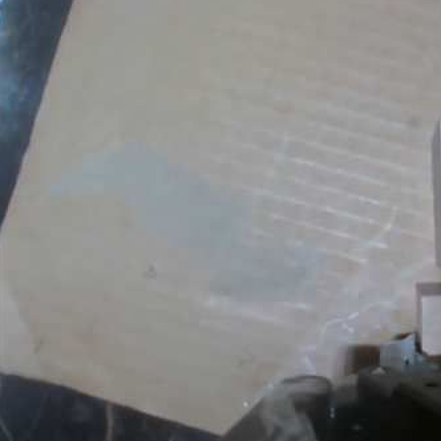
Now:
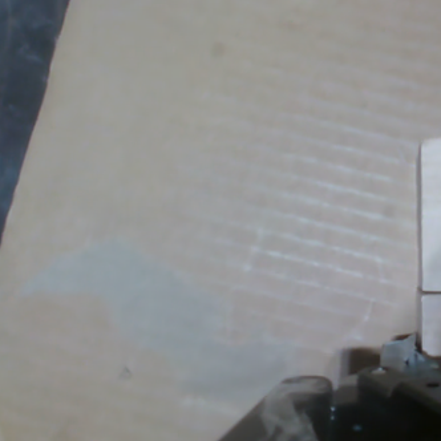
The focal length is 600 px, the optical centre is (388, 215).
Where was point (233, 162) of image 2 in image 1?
[260, 70]
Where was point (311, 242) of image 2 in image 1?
[335, 150]
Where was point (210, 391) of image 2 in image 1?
[233, 293]
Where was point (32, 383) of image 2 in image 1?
[60, 280]
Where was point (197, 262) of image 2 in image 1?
[223, 167]
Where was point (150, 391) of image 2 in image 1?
[174, 291]
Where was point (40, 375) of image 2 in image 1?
[68, 272]
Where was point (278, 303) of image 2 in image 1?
[301, 209]
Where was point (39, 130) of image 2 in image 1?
[72, 36]
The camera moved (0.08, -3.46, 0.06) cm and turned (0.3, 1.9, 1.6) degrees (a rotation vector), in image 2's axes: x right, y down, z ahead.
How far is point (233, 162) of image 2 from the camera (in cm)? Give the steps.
Match in image 1: (260, 70)
Lens distortion: small
Corrected for the turn = (260, 70) rotated by (-0.3, -1.9, -1.6) degrees = (235, 76)
Shift in y = 76 - 162 = -86 px
Pixels from centre = 76 - 215 = -139 px
Depth = (focal length * move down - pixels from centre * move ahead) / shift = (600 * (-3.46) - (-139) * 0.06) / (-86) = (-2076 - (-8.34)) / (-86) = -2067.66 / (-86) = 24.0 cm
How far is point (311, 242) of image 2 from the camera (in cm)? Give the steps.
Match in image 1: (335, 150)
Lens distortion: small
Corrected for the turn = (335, 150) rotated by (-0.3, -1.9, -1.6) degrees = (313, 155)
Shift in y = 155 - 242 = -87 px
Pixels from centre = 155 - 215 = -60 px
Depth = (focal length * move down - pixels from centre * move ahead) / shift = (600 * (-3.46) - (-60) * 0.06) / (-87) = (-2076 - (-3.6)) / (-87) = -2072.4 / (-87) = 23.8 cm
